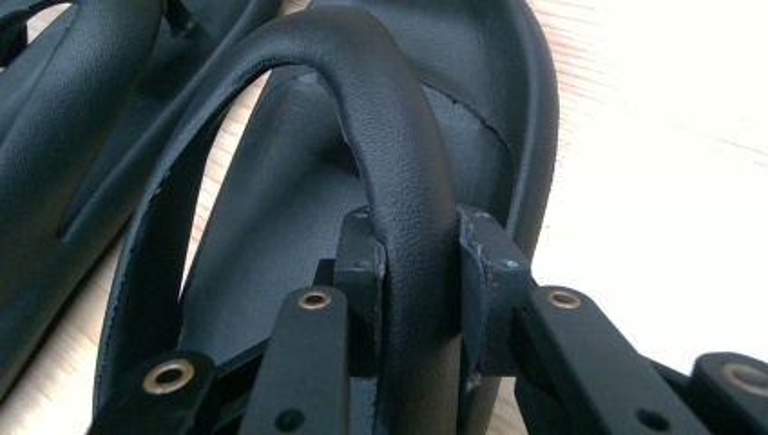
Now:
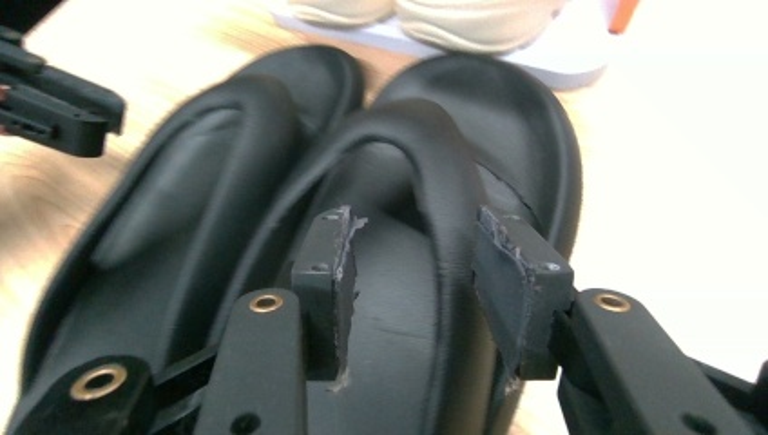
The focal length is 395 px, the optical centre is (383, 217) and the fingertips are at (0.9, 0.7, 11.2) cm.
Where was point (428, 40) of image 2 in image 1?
out of view
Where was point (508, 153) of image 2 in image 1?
[462, 67]
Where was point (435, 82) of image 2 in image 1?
out of view
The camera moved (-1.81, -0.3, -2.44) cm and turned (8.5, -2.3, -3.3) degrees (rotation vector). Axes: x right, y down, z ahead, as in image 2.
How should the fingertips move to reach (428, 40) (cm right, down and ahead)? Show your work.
Match in image 1: out of view, so can't triangulate
Depth by eye: about 20.8 cm
Right of the camera = (x - centre x) * depth / focal length = (428 - 383) * 20.8 / 395 = 2.4 cm
Down from the camera = (y - centre y) * depth / focal length = (40 - 217) * 20.8 / 395 = -9.3 cm
Offset = (right, down, depth) - fingertips = (2.4, -9.3, 20.8) - (0.9, 0.7, 11.2) = (1.5, -10.0, 9.6) cm
Is that point where the fingertips would close? no
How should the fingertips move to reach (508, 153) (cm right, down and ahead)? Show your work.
Match in image 1: (462, 67)
Lens distortion: small
With the camera's turn undone = (462, 67) rotated by (-8.5, 2.3, 3.3) degrees = (482, 135)
Parallax in x = 482 - 508 = -26 px
Pixels from centre = 482 - 383 = 99 px
Depth = (focal length * move right - pixels from centre * move ahead) / parallax = (395 * (-1.81) - 99 * (-2.44)) / (-26) = (-714.95 - (-241.56)) / (-26) = -473.39 / (-26) = 18.2 cm
Right of the camera = (x - centre x) * depth / focal length = (508 - 383) * 18.2 / 395 = 5.8 cm
Down from the camera = (y - centre y) * depth / focal length = (153 - 217) * 18.2 / 395 = -2.9 cm
Offset = (right, down, depth) - fingertips = (5.8, -2.9, 18.2) - (0.9, 0.7, 11.2) = (4.9, -3.6, 7.0) cm
Is that point where the fingertips would close? no
